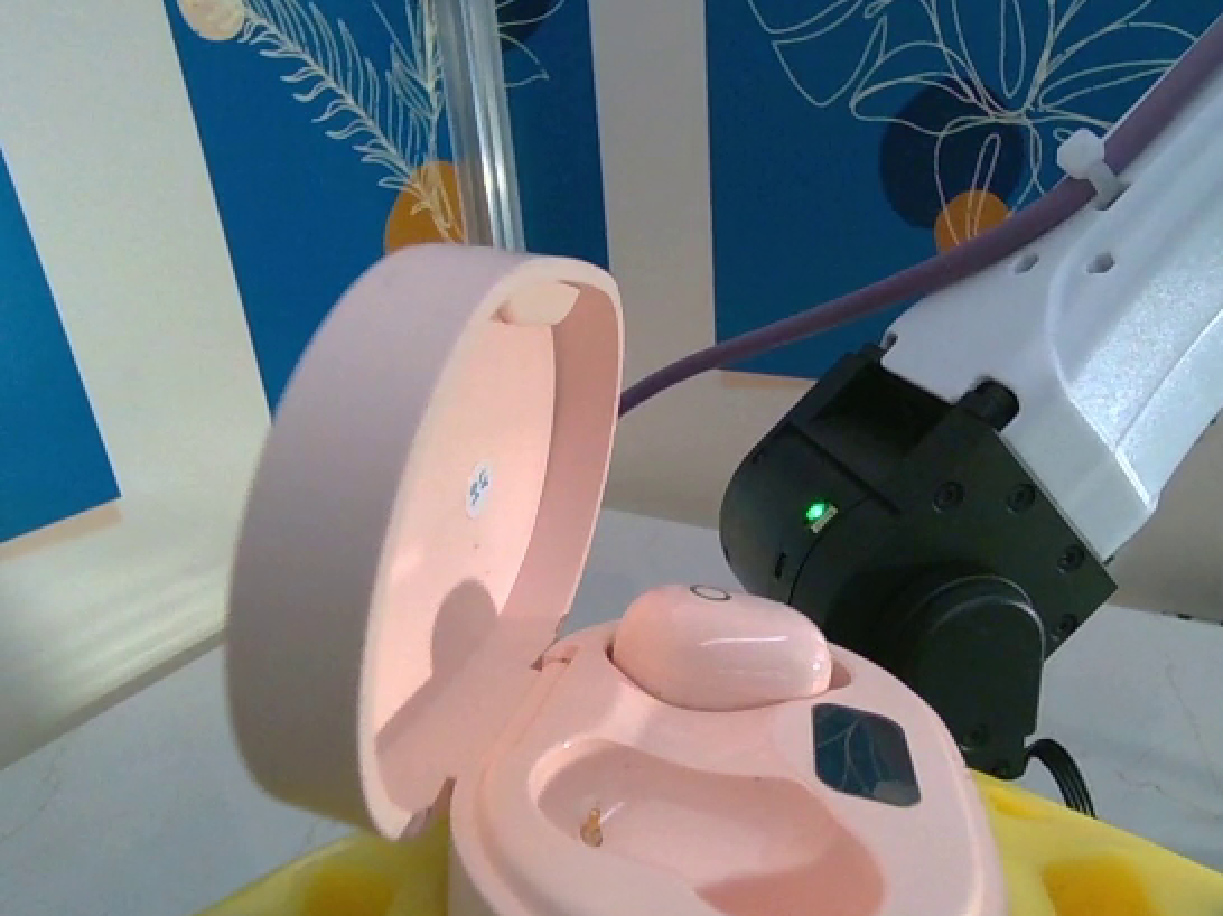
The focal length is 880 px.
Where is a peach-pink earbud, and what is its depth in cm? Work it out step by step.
Location: (704, 648)
Opposite edges: (612, 648), (827, 648)
Size in the image = 827 − 612 = 215 px
Real size ≈ 2.4 cm
Distance = focal length × real size / size in the image = 880 × 2.4 / 215 = 9.8 cm
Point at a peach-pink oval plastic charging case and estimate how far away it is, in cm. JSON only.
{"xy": [366, 603], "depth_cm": 6.4}
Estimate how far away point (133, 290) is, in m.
0.588
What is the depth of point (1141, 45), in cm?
58.8
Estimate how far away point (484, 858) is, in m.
0.069
